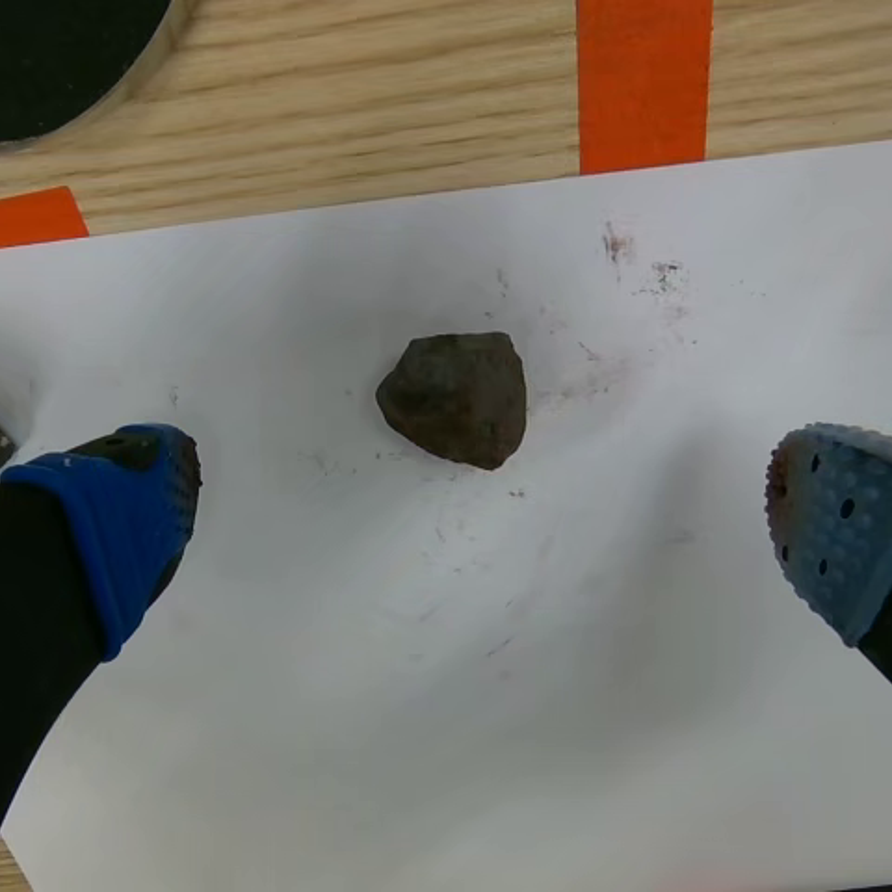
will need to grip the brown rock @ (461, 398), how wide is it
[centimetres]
2.5 centimeters
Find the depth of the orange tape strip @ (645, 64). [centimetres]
11.1 centimeters
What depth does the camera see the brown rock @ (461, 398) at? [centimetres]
11.4 centimeters
